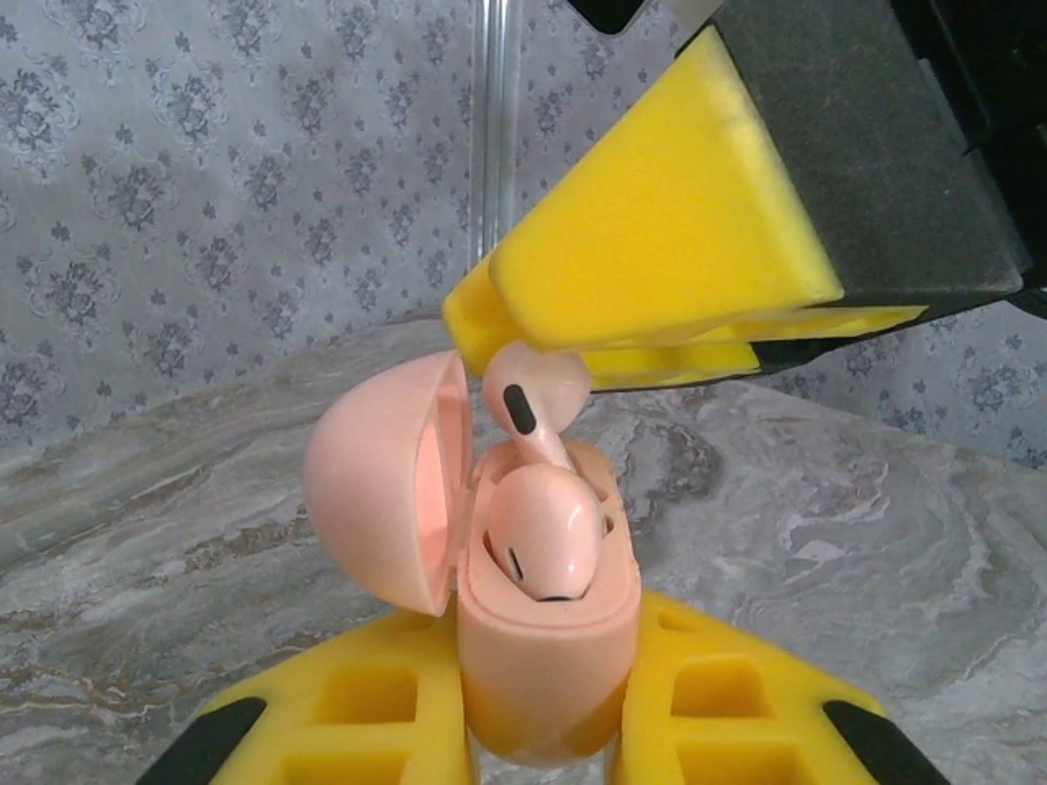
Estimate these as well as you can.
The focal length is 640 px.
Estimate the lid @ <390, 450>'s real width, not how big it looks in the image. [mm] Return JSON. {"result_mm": 18}
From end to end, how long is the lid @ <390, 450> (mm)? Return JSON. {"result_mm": 27}
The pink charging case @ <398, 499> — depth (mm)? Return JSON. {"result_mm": 65}
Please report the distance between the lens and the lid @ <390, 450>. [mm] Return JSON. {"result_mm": 67}
